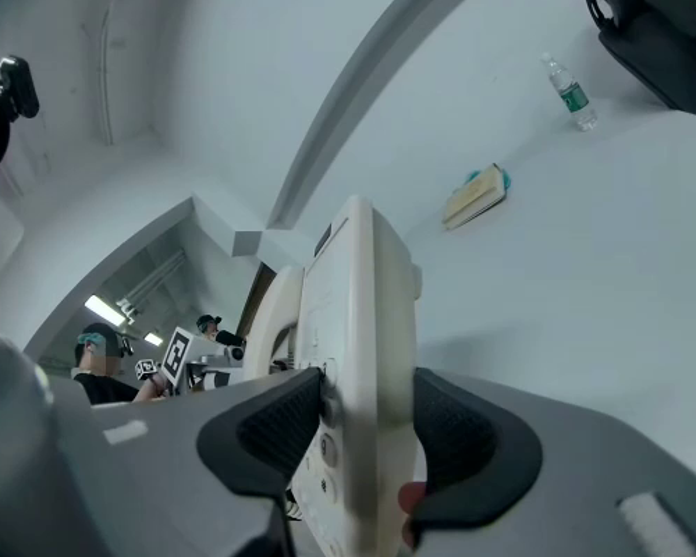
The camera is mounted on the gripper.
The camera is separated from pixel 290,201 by 1497 mm.
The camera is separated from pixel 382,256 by 104 mm.
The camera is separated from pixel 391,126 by 862 mm.
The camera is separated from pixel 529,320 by 244 mm.
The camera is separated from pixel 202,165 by 1476 mm.
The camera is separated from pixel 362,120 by 905 mm.
